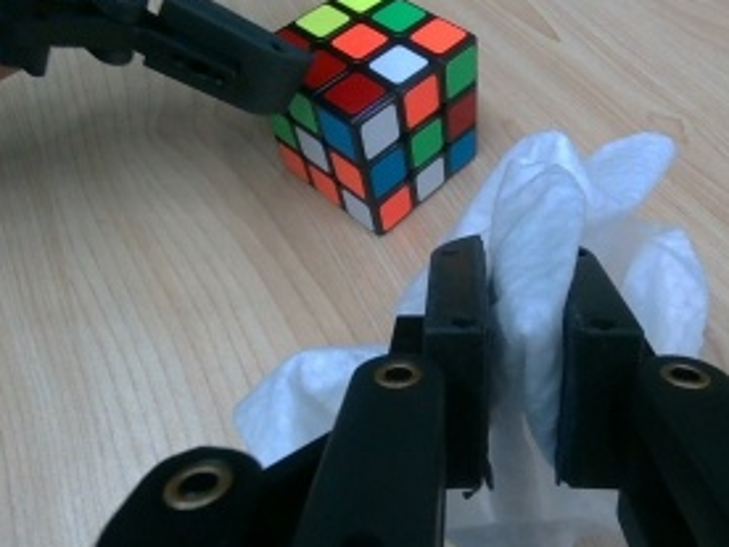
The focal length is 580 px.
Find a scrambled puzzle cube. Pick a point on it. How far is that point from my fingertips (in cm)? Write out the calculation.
Where the fingertips would meet: at (496, 294), depth ~ 11.2 cm
Scrambled puzzle cube: at (376, 125), depth ~ 17.7 cm
Forward = object depth - fingertip depth = 17.7 - 11.2 = 6.5 cm
Right of the fingertips ~ -3.2 cm
Down from the fingertips ~ -4.8 cm
Distance = sqrt(forward**2 + right**2 + down**2) = sqrt(6.5**2 + (-3.2)**2 + (-4.8)**2) = 8.7 cm
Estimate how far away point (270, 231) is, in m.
0.216
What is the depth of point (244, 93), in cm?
16.7
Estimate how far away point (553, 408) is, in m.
0.084
